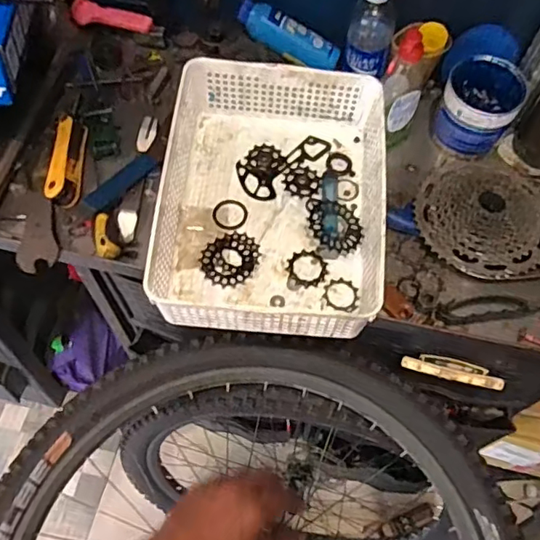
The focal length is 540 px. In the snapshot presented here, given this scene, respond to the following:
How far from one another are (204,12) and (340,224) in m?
0.394

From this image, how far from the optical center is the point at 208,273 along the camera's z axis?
0.639m

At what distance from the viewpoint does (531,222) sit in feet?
2.211

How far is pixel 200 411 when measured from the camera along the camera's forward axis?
2.695 ft

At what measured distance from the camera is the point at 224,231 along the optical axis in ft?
2.183

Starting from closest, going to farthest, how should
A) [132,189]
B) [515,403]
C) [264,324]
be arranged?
1. [264,324]
2. [132,189]
3. [515,403]

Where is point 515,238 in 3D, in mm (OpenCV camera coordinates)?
(303, -36, 658)

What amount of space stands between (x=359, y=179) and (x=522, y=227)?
0.212 m

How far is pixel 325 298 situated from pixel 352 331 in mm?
60

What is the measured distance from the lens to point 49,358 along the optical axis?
51.02 inches

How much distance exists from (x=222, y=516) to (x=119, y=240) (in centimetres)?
37.6

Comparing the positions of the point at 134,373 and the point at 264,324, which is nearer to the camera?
the point at 264,324

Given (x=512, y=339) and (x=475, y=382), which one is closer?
(x=512, y=339)

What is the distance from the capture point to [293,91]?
71.1cm

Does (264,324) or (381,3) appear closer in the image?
(264,324)

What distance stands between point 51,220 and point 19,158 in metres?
0.107

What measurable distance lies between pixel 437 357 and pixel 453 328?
10.8 cm

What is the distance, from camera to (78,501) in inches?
51.12

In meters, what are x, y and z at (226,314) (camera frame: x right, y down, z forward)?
(-0.045, 0.049, 0.559)

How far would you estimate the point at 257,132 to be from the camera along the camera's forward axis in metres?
0.739

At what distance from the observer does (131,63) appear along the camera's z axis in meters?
0.845

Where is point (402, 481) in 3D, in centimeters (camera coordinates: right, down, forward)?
(29.3, 47.0, 113.3)

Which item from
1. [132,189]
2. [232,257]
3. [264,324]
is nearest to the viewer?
[264,324]
